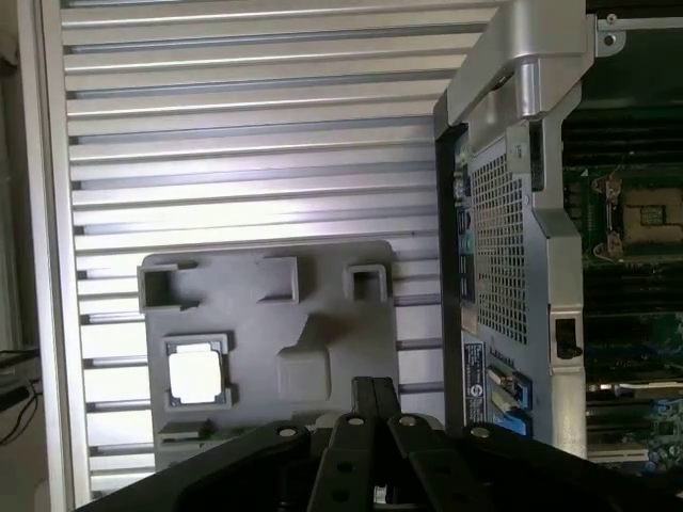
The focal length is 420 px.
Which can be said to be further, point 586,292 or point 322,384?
point 586,292

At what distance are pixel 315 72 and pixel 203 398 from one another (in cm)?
29.4

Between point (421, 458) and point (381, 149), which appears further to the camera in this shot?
point (381, 149)

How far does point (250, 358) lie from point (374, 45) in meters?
0.292

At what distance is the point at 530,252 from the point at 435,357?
178mm

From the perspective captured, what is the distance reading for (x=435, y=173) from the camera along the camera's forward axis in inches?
14.38

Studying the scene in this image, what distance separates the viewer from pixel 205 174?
0.365 meters

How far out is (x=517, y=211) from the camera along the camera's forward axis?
230 mm

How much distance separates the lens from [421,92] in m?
0.363

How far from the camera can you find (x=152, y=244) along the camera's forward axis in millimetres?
366

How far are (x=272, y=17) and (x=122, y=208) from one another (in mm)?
213

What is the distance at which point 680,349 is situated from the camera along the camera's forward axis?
35.1 centimetres

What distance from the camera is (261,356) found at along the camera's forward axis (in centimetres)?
36.1

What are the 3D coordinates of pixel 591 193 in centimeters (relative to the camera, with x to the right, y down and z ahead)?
(21.2, -5.7, 35.2)

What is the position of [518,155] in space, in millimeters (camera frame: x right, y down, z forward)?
(92, -55, 216)

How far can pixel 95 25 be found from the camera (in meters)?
0.366

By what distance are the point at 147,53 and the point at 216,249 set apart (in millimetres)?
181

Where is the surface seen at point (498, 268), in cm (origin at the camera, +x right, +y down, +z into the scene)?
(9.9, 0.5, 26.1)

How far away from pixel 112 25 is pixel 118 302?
0.245m

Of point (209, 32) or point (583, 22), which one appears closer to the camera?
point (583, 22)

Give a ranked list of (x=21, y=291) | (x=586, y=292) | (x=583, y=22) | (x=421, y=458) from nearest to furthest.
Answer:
(x=421, y=458)
(x=583, y=22)
(x=586, y=292)
(x=21, y=291)

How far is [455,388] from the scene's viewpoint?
0.355 metres

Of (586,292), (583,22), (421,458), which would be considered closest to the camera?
(421,458)
